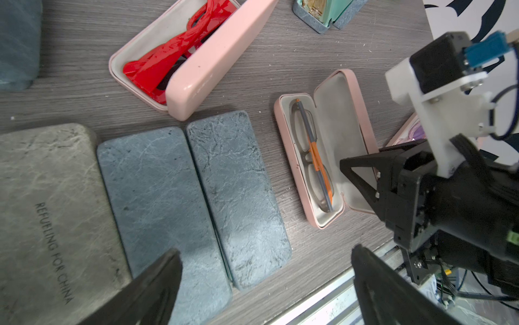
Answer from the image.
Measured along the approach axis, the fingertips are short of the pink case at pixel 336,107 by 6.2in.
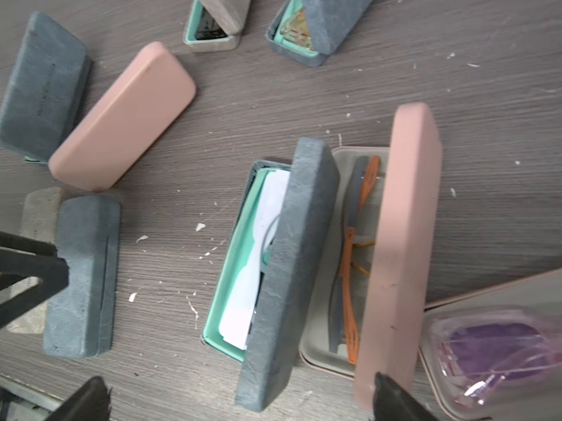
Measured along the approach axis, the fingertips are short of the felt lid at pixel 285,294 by 2.8in.
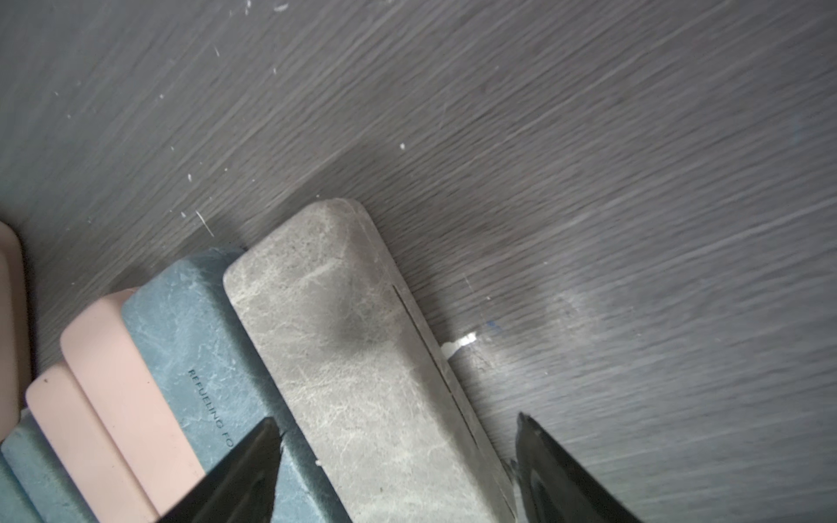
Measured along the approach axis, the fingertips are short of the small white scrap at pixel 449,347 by 1.8in.
